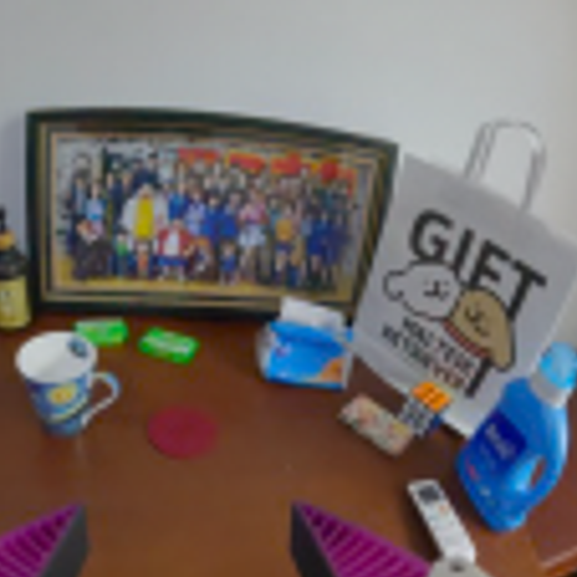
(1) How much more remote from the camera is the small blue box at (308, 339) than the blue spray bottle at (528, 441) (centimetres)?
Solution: 18.5
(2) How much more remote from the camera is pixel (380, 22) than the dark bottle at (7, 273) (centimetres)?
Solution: 11.4
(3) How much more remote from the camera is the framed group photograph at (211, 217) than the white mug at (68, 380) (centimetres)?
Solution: 29.3
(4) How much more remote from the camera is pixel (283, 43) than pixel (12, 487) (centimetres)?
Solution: 27.6
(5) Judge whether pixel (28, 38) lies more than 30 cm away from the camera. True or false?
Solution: True.
